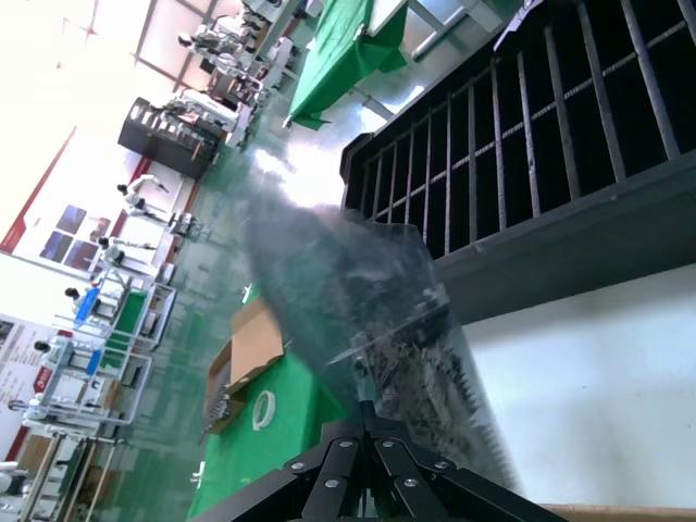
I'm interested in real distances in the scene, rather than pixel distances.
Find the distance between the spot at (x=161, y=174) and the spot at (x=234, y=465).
Around 7296 millimetres.
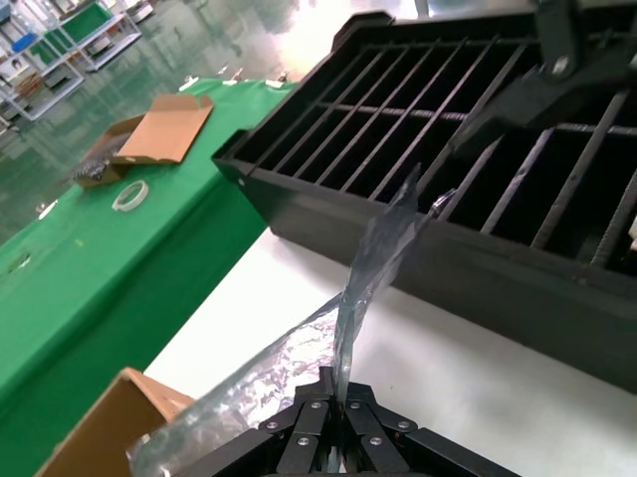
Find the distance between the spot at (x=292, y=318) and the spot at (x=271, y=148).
Around 220 millimetres.
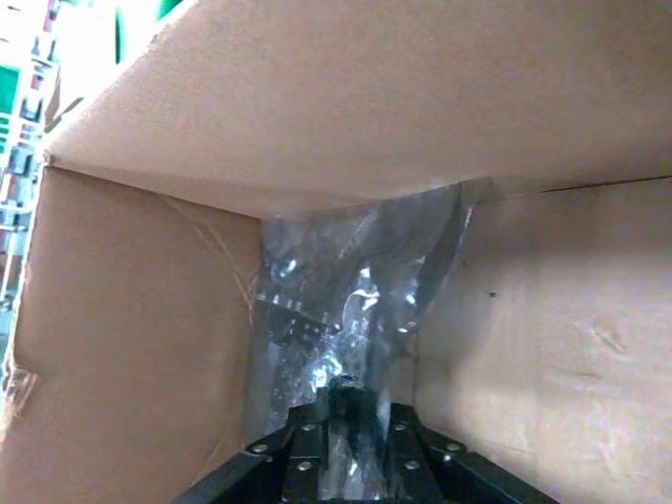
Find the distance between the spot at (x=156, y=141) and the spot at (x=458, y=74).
Around 121 millimetres.
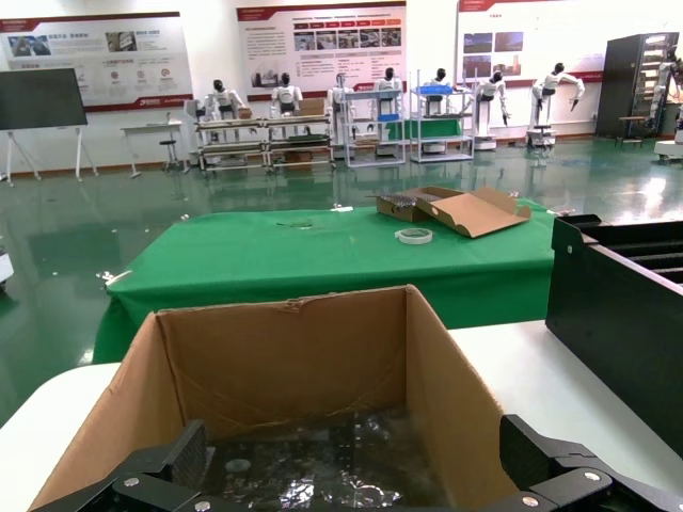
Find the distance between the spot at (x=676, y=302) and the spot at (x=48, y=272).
Around 3861 millimetres.
